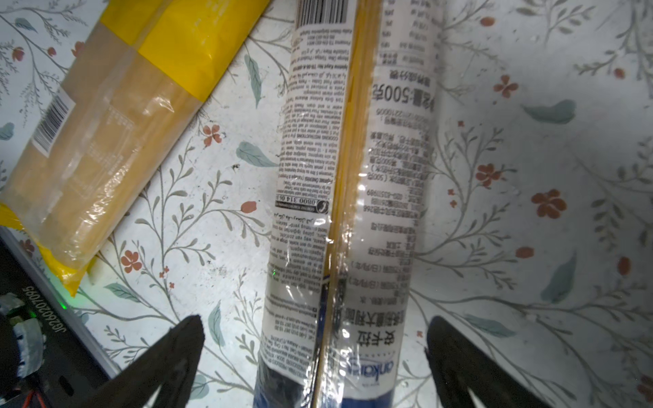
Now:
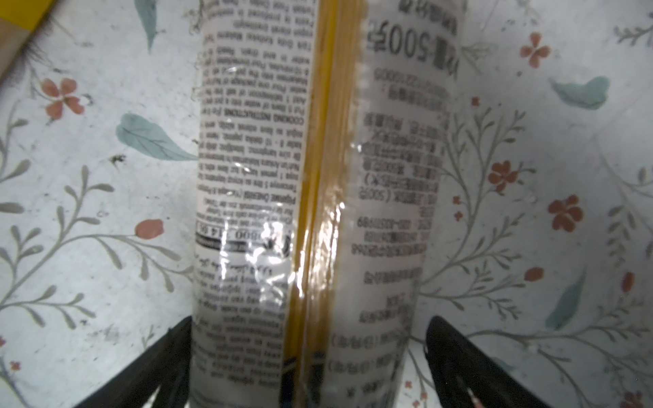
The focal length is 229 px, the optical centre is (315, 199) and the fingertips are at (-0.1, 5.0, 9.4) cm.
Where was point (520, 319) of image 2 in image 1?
[516, 289]
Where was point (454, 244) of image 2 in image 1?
[452, 225]
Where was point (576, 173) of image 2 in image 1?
[554, 172]
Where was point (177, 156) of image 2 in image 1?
[266, 164]
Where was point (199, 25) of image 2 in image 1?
[283, 92]
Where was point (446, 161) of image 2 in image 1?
[440, 164]
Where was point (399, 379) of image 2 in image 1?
[403, 309]
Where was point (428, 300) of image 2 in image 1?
[432, 267]
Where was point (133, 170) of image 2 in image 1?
[242, 173]
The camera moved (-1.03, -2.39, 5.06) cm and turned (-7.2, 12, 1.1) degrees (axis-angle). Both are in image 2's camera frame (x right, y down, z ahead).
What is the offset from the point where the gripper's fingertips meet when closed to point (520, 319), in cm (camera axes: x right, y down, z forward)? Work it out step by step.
Match in image 1: (516, 289)
Lens distortion: small
With the camera's turn undone = (516, 289) rotated by (7.2, -12, -1.1) degrees = (439, 245)
Parallax in x = 439 - 520 = -81 px
Pixels from centre = 439 - 315 = 124 px
Depth = (focal length × move right - pixels from centre × move ahead) / parallax = (229 × (-1.03) - 124 × 5.06) / (-81) = (-235.87 - 627.44) / (-81) = -863.31 / (-81) = 10.7 cm
Right of the camera ≈ 9.7 cm
Down from the camera ≈ 5.3 cm
From the fingertips = (right, down, depth) - fingertips = (9.7, 5.3, 10.7) - (-0.1, 5.0, 9.4) = (9.8, 0.3, 1.3) cm
Between the fingers? no
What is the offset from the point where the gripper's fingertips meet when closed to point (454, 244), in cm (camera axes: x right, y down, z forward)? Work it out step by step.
Match in image 1: (452, 225)
Lens distortion: small
With the camera's turn undone = (452, 225) rotated by (7.2, -12, -1.1) degrees = (393, 193)
Parallax in x = 393 - 454 = -61 px
Pixels from centre = 393 - 315 = 78 px
Depth = (focal length × move right - pixels from centre × move ahead) / parallax = (229 × (-1.03) - 78 × 5.06) / (-61) = (-235.87 - 394.68) / (-61) = -630.55 / (-61) = 10.3 cm
Right of the camera = (x - centre x) × depth / focal length = (454 - 315) × 10.3 / 229 = 6.3 cm
Down from the camera = (y - centre y) × depth / focal length = (244 - 199) × 10.3 / 229 = 2.0 cm
From the fingertips = (right, down, depth) - fingertips = (6.3, 2.0, 10.3) - (-0.1, 5.0, 9.4) = (6.4, -3.0, 0.9) cm
Between the fingers? no
